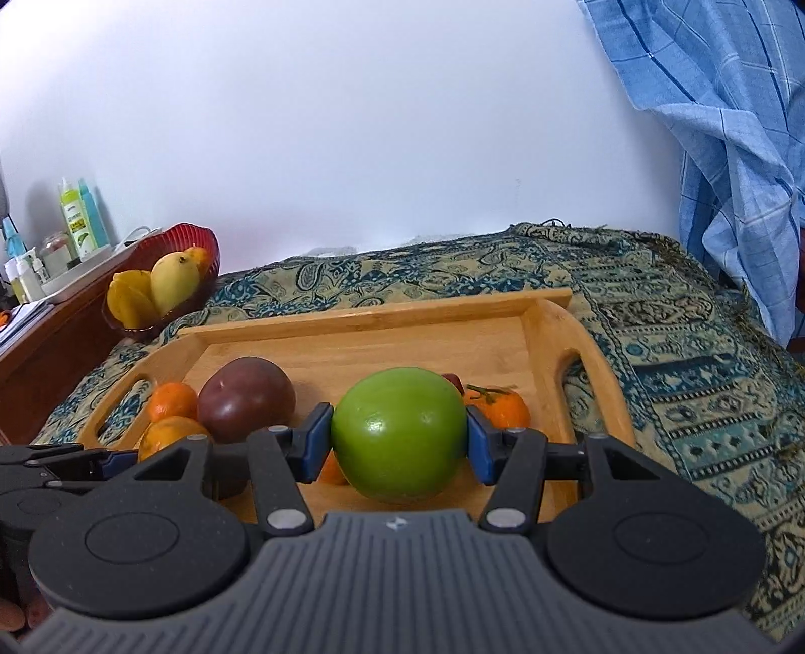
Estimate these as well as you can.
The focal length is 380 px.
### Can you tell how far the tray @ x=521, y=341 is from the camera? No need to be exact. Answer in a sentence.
The distance from the camera to the tray @ x=521, y=341 is 257 millimetres.

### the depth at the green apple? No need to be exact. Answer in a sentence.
Relative to the camera, the green apple sits at a depth of 113 millimetres.

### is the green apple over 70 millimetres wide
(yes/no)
no

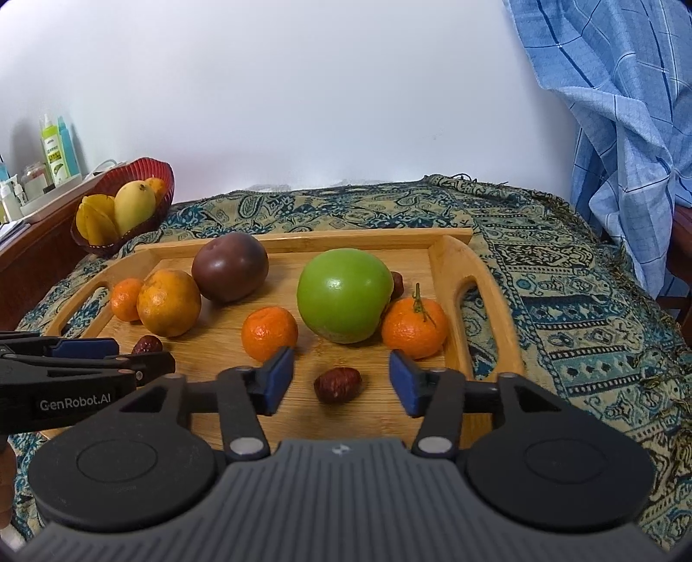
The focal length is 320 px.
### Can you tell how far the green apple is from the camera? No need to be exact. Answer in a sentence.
The distance from the camera to the green apple is 179 millimetres.

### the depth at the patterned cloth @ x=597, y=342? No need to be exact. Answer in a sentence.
Relative to the camera, the patterned cloth @ x=597, y=342 sits at a depth of 182 millimetres.

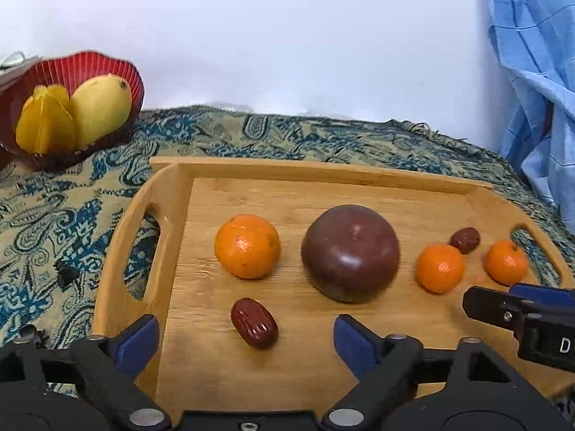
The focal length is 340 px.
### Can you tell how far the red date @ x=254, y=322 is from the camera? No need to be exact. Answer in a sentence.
The distance from the camera to the red date @ x=254, y=322 is 177 millimetres.

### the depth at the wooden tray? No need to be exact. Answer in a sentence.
Relative to the camera, the wooden tray sits at a depth of 174 millimetres.

